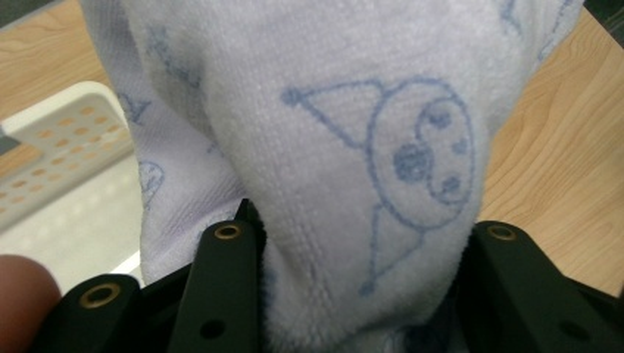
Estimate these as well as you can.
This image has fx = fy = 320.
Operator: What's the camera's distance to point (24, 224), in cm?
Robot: 26.0
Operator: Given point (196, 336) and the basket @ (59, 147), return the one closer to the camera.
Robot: point (196, 336)
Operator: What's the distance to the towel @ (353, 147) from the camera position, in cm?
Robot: 5.6
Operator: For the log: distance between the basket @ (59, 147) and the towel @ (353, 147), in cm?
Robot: 25.5
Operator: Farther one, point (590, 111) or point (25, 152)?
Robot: point (590, 111)
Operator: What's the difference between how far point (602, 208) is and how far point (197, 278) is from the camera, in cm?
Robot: 24.5
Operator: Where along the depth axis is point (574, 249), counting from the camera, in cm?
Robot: 29.6
